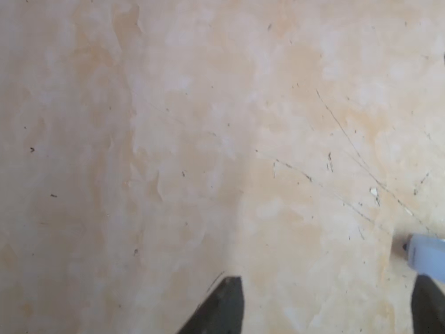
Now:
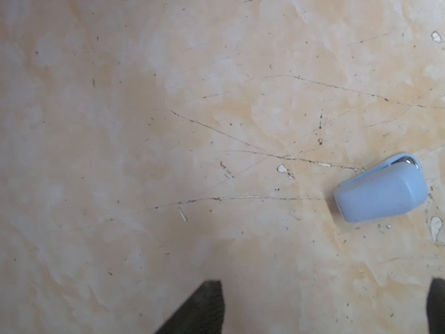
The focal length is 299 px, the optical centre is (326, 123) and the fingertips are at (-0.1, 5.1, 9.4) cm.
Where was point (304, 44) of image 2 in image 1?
out of view
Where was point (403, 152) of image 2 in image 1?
out of view
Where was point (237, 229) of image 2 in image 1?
[309, 212]
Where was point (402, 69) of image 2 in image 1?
out of view
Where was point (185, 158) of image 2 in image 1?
[304, 131]
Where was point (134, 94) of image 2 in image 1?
[295, 57]
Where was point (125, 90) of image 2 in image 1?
[290, 50]
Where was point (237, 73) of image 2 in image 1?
[384, 99]
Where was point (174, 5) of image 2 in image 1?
[367, 20]
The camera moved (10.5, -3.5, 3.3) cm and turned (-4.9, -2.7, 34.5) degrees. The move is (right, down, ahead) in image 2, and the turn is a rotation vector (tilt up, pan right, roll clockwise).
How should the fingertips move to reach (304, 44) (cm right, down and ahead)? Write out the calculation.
In image 1: out of view, so can't triangulate
Estimated depth ~ 22.1 cm
Right of the camera ~ -1.6 cm
Down from the camera ~ -5.4 cm
Offset = (right, down, depth) - fingertips = (-1.6, -5.4, 22.1) - (-0.1, 5.1, 9.4) = (-1.5, -10.5, 12.7) cm
Between the fingers? no
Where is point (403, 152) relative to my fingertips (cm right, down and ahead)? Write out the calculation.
In image 1: out of view, so can't triangulate
Estimated depth ~ 21.6 cm
Right of the camera ~ 5.6 cm
Down from the camera ~ 1.9 cm
Offset = (right, down, depth) - fingertips = (5.6, 1.9, 21.6) - (-0.1, 5.1, 9.4) = (5.7, -3.2, 12.2) cm
Between the fingers? no
